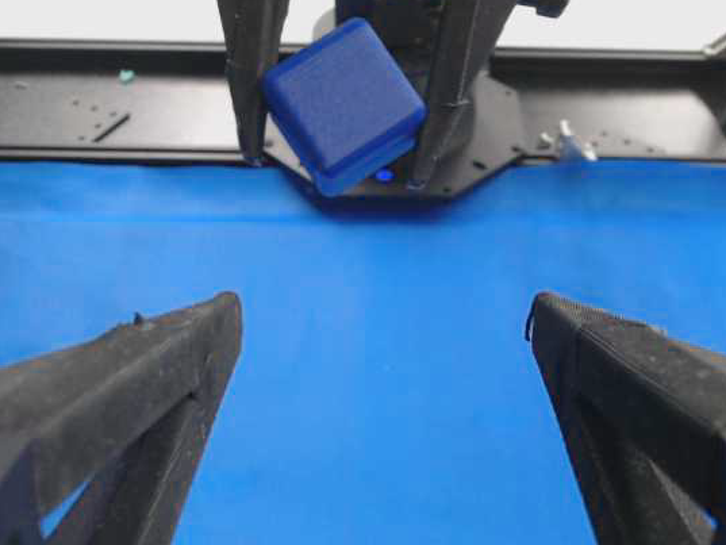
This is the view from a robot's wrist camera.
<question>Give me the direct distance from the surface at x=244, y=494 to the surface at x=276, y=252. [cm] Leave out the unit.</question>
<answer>18.8</answer>
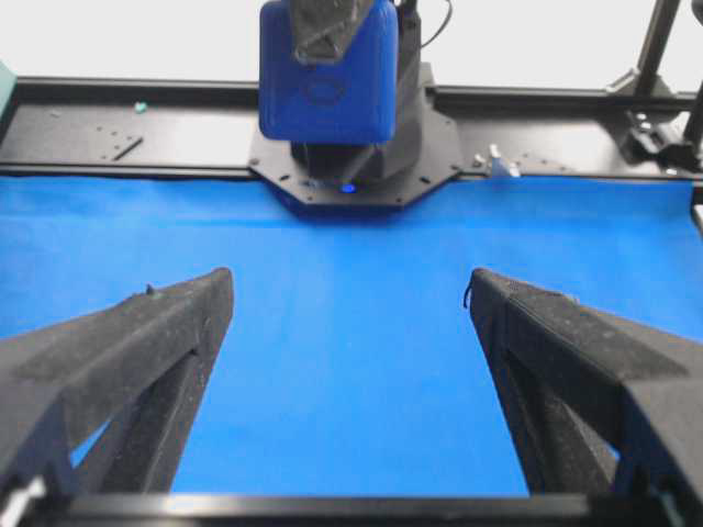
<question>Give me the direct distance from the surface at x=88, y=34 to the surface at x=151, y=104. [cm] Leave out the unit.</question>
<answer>21.1</answer>
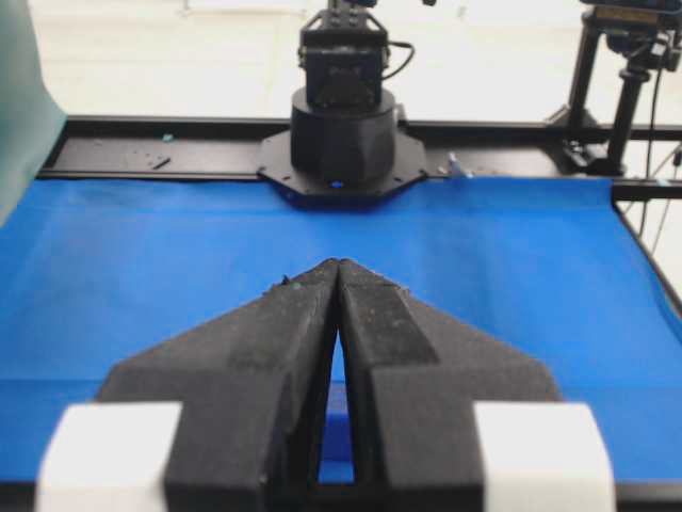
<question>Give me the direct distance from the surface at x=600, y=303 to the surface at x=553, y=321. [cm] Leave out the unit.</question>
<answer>54.6</answer>
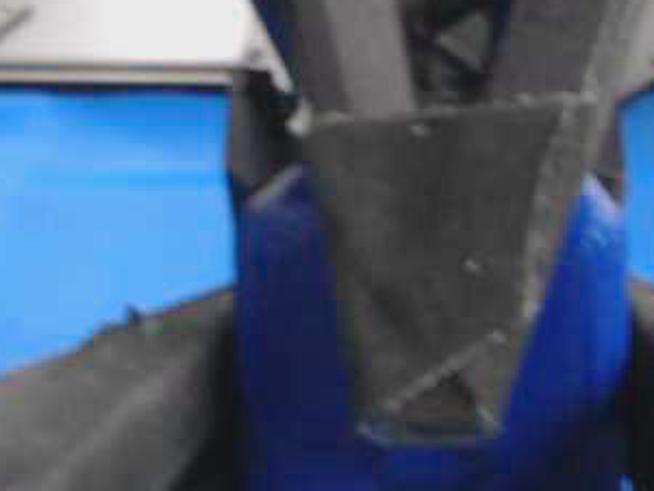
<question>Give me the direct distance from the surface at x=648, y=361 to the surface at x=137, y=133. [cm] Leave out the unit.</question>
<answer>51.3</answer>
